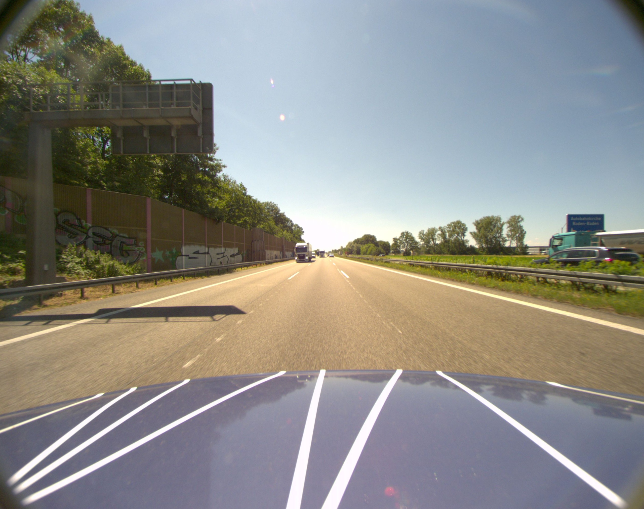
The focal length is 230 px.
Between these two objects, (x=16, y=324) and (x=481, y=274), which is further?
(x=481, y=274)

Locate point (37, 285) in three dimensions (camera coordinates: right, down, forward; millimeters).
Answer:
(-10974, 1113, 8695)

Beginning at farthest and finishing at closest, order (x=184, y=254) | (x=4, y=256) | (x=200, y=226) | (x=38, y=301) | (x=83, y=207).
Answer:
(x=200, y=226) → (x=184, y=254) → (x=83, y=207) → (x=4, y=256) → (x=38, y=301)

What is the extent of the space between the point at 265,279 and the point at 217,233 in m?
15.3

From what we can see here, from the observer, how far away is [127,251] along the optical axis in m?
15.7

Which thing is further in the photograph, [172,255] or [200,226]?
[200,226]

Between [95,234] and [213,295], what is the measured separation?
1151 cm

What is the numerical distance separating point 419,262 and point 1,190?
26.2 metres

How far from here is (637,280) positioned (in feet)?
20.6

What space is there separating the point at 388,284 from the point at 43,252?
47.9 feet

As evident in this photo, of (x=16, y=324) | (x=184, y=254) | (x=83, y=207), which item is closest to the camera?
(x=16, y=324)

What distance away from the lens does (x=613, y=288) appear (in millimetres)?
6223

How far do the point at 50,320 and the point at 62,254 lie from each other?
8.65 metres

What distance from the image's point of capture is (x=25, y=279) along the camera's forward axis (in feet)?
30.8

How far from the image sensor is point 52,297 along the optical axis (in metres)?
9.14

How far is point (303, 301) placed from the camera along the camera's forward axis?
8.09 m

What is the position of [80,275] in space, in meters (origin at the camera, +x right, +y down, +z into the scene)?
(-12.47, 0.97, 11.60)

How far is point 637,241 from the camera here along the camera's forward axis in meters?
14.5

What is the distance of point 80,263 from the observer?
11904 millimetres

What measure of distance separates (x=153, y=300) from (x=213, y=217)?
679 inches

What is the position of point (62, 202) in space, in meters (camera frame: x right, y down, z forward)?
(-15.59, -3.26, 13.52)

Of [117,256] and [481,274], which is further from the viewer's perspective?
[117,256]

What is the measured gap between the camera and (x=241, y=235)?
35.1m
